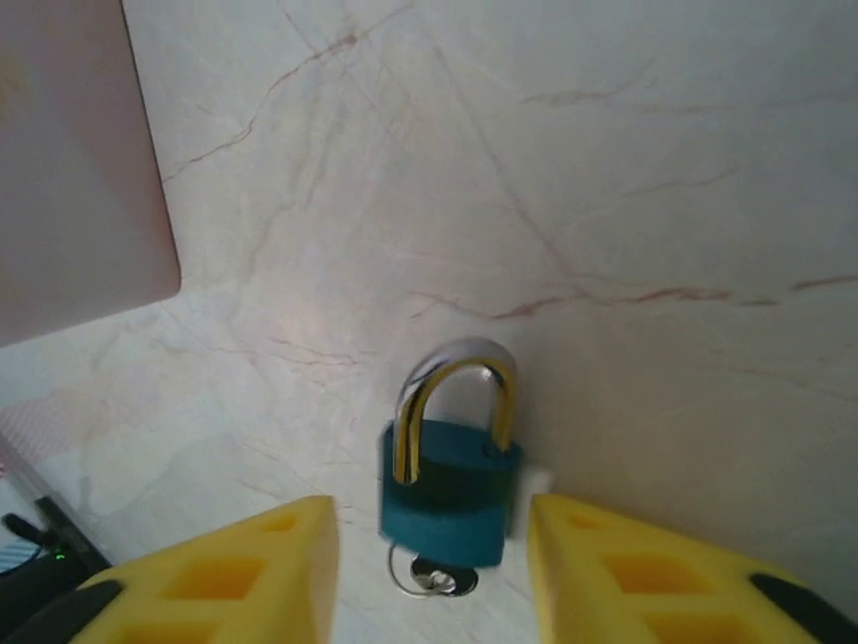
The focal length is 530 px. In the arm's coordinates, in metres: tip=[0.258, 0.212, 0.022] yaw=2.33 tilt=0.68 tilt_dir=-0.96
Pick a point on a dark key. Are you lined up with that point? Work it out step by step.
Dark key: at (436, 577)
Spot straight below the gripper: (431, 522)
Error right in the image ~ -0.005 m
Error up in the image ~ -0.023 m
Image right, in the arm's axes = (cos(yaw), sin(yaw)) = (cos(2.33), sin(2.33)) = (-0.688, 0.725)
Image up, in the arm's axes = (-sin(yaw), cos(yaw)) = (-0.725, -0.688)
Move = error right * image right + error up * image up = -0.005 * (-0.688, 0.725) + (-0.023) * (-0.725, -0.688) = (0.020, 0.012) m
Target = tip + move = (0.258, 0.212) + (0.020, 0.012) = (0.278, 0.224) m
Distance to move = sqrt(0.020**2 + 0.012**2) = 0.023 m
Lined up (within 0.02 m)? 0.023 >= 0.02, so no
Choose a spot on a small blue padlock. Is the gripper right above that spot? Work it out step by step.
Small blue padlock: at (448, 489)
Spot straight below the gripper: (431, 522)
Error right in the image ~ 0.003 m
Error up in the image ~ 0.007 m
Image right, in the arm's axes = (cos(yaw), sin(yaw)) = (cos(2.33), sin(2.33)) = (-0.688, 0.725)
Image up, in the arm's axes = (-sin(yaw), cos(yaw)) = (-0.725, -0.688)
Move = error right * image right + error up * image up = 0.003 * (-0.688, 0.725) + 0.007 * (-0.725, -0.688) = (-0.007, -0.003) m
Target = tip + move = (0.258, 0.212) + (-0.007, -0.003) = (0.251, 0.209) m
Distance to move = sqrt((-0.007)**2 + (-0.003)**2) = 0.008 m
Lined up (within 0.02 m)? 0.008 < 0.02, so yes
